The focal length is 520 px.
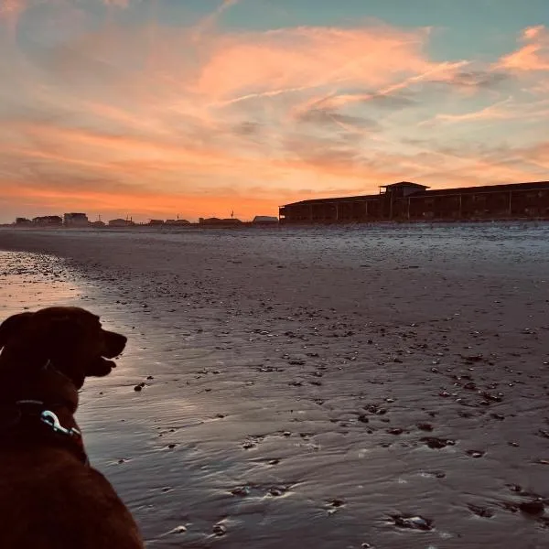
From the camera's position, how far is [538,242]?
2730 centimetres

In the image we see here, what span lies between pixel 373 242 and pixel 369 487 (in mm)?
31159

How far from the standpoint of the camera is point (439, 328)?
31.6 ft

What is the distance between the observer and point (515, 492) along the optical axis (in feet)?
12.6

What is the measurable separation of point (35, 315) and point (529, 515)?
357 cm

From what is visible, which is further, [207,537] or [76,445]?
[207,537]

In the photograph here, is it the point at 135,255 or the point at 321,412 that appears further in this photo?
the point at 135,255

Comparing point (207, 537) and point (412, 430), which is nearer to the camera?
point (207, 537)

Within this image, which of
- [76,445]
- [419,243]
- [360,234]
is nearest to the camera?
[76,445]

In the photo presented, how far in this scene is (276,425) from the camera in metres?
5.23

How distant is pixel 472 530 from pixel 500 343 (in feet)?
18.0

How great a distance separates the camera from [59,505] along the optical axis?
227cm

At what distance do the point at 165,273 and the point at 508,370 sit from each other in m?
16.0

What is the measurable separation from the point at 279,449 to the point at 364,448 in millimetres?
754

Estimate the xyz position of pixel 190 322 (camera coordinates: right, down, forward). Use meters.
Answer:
(-1.70, 0.97, 10.63)

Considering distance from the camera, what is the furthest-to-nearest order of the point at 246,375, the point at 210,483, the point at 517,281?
the point at 517,281, the point at 246,375, the point at 210,483

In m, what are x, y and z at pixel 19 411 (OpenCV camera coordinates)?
(-1.34, 0.72, 2.76)

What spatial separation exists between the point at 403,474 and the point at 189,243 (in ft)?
137

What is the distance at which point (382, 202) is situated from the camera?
255 feet

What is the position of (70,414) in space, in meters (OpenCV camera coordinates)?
(-1.23, 0.84, 3.17)

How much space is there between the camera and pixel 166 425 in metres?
5.30

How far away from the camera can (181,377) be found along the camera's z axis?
6945 mm

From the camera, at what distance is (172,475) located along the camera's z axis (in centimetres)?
421
